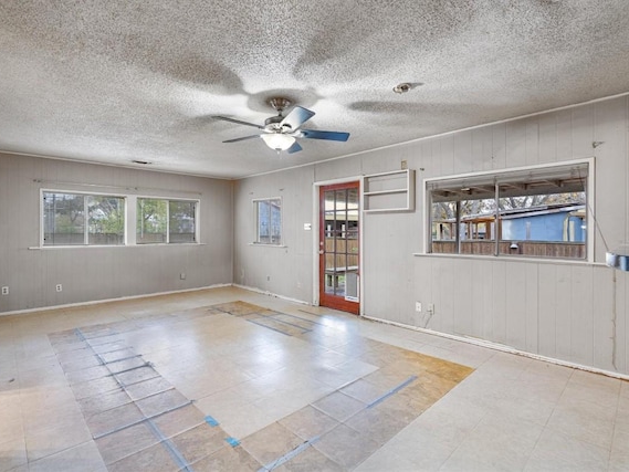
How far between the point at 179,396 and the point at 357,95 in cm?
295

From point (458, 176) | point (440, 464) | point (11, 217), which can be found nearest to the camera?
point (440, 464)

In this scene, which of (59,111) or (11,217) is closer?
(59,111)

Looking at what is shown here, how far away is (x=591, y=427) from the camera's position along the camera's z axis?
233 centimetres

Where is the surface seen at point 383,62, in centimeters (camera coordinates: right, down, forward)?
(48, -124, 241)

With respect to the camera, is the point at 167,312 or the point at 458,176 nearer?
the point at 458,176

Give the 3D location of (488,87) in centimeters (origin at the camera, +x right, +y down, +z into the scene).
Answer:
(145, -124, 288)

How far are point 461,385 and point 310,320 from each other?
244cm

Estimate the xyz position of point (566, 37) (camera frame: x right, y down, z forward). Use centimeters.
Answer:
(154, -122, 213)

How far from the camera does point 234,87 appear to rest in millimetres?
2775

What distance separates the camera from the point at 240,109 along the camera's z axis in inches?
130

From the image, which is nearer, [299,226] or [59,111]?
[59,111]

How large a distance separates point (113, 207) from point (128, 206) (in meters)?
0.26

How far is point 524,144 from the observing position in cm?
361

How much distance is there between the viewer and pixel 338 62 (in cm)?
240

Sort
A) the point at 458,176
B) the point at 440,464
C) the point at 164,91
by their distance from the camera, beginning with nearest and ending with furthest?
the point at 440,464 → the point at 164,91 → the point at 458,176

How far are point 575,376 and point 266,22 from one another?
3806 millimetres

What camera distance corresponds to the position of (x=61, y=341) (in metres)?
3.87

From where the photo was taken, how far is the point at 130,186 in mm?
6296

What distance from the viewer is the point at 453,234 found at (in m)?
4.29

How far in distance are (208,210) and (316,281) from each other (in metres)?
3.17

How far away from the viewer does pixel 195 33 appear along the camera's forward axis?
2.03 meters

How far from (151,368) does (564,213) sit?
4364 millimetres
